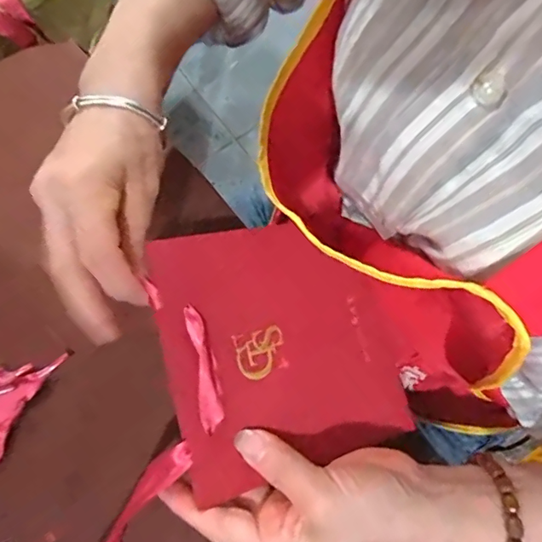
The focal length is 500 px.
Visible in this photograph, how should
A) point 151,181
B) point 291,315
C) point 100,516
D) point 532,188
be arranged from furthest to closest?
point 100,516
point 291,315
point 151,181
point 532,188

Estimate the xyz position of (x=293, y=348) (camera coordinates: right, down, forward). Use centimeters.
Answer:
(1.3, 4.4, 28.7)

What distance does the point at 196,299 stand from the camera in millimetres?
265

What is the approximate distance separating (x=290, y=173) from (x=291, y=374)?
11.7cm

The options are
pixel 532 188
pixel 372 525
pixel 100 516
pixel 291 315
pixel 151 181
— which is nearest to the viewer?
pixel 532 188

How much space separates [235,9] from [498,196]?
8.82 inches

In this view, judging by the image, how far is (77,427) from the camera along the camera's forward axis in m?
0.33

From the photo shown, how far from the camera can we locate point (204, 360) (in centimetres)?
25.7

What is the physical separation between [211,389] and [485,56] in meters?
0.19

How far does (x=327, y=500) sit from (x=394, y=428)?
8.3cm

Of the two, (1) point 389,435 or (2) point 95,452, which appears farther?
(2) point 95,452

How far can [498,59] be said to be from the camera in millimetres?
161

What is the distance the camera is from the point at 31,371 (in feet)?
1.04

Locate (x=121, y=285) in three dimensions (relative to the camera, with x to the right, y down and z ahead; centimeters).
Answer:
(-7.3, 0.7, 24.3)

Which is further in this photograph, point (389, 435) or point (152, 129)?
point (389, 435)

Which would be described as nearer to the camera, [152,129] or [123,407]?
[152,129]

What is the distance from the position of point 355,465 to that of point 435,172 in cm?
14.9

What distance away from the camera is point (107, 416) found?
329 mm

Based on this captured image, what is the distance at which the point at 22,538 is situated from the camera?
0.32m

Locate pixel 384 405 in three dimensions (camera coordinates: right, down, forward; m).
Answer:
(0.069, 0.081, 0.301)

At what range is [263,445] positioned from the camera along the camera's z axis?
0.862 feet

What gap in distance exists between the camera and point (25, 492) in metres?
0.32

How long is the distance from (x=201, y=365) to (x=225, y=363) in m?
0.02
